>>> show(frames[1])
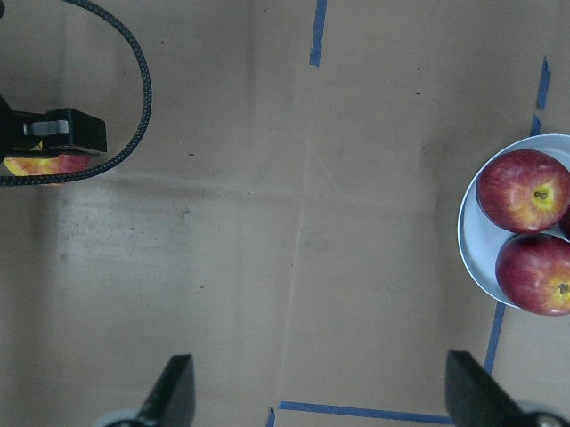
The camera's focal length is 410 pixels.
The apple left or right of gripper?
Right
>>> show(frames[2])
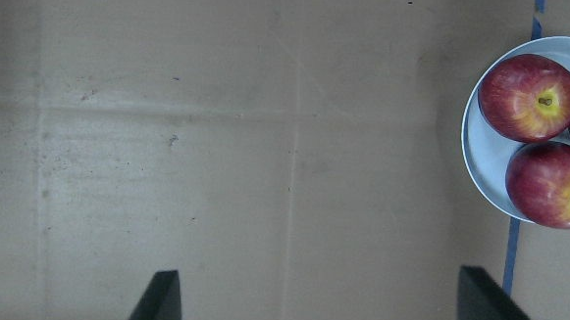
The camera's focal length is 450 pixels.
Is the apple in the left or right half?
Right
